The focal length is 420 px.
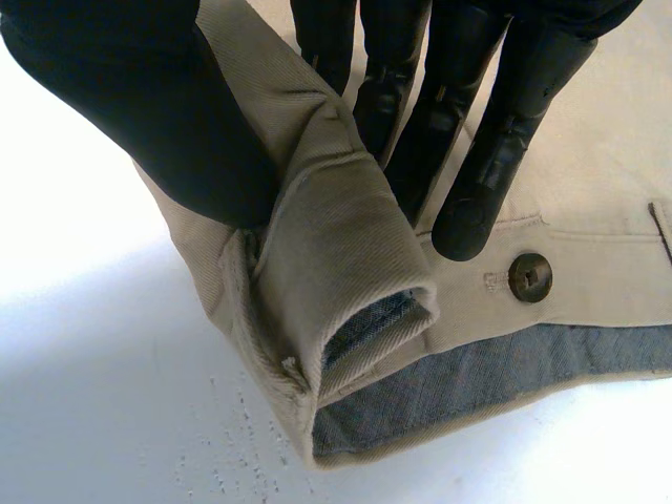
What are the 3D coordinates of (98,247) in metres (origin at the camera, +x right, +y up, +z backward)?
(-0.083, 0.000, -0.146)

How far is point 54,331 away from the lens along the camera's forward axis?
0.138m

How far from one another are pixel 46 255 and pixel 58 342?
0.100 feet

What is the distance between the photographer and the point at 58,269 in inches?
5.59

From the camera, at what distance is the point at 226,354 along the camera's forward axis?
0.144 m

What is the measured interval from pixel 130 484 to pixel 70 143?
0.121 meters

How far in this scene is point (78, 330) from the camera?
0.455ft

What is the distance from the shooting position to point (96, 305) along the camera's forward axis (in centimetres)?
14.1

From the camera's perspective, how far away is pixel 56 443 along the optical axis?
13.0 cm

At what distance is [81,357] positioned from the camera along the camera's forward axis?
137 millimetres

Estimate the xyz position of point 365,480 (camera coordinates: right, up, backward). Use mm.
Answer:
(12, -81, -144)

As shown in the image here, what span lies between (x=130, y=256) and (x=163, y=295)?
18 millimetres

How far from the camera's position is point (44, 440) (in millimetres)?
130

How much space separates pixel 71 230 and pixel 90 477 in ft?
0.269

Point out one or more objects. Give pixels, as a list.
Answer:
- brown button [527,277]
- waistband [347,253]
